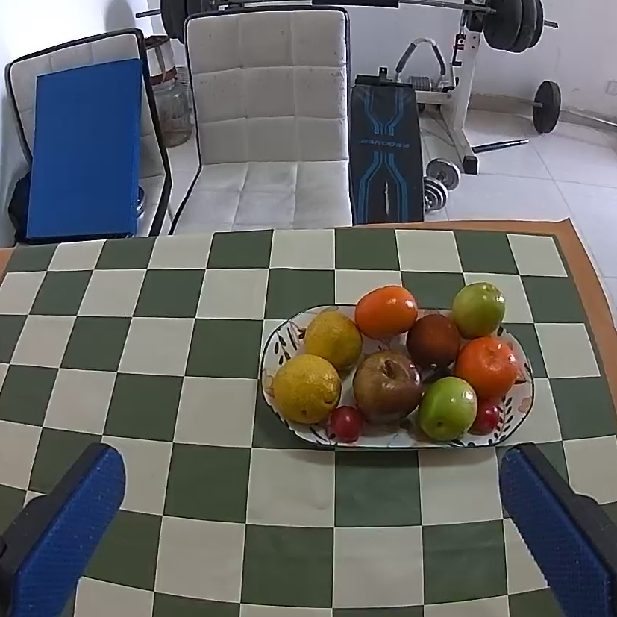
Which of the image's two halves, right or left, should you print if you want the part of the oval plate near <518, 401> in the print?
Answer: right
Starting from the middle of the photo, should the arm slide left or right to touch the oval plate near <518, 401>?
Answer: right
